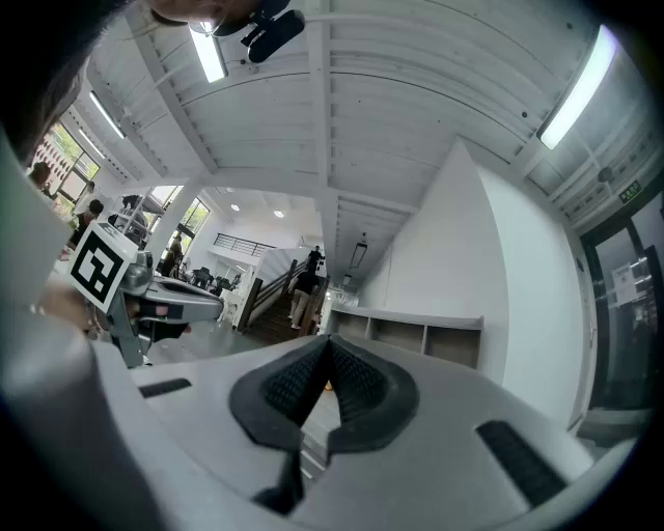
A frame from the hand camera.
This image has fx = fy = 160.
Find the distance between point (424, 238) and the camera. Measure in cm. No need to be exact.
Depth: 150 centimeters.
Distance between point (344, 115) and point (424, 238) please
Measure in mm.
The distance is about 1464 millimeters.
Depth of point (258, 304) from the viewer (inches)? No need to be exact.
About 140 inches.
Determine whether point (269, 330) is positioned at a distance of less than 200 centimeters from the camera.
No.
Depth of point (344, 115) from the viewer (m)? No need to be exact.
Roughly 1.16 meters.
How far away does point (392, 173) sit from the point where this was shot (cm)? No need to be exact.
Approximately 163 centimeters.
